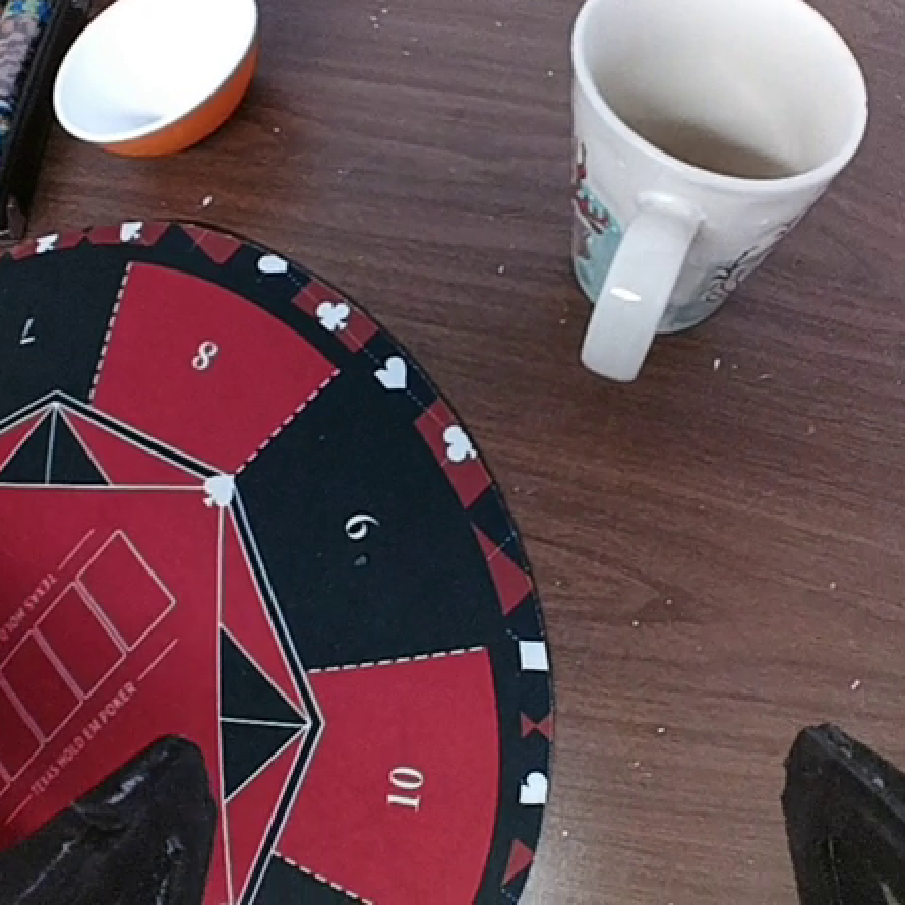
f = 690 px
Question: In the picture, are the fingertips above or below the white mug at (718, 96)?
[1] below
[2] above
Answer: 1

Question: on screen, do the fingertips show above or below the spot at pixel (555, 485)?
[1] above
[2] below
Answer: 2

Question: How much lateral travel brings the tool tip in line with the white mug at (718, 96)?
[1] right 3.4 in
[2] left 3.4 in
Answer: 1

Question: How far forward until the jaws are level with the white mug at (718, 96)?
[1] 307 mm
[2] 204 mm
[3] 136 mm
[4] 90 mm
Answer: 2

